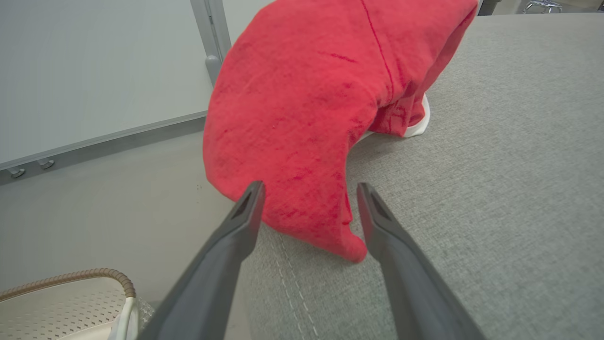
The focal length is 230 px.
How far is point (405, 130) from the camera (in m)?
0.157
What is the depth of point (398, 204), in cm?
14.0
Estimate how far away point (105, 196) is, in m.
0.619
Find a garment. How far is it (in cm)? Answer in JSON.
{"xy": [334, 64], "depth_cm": 11.1}
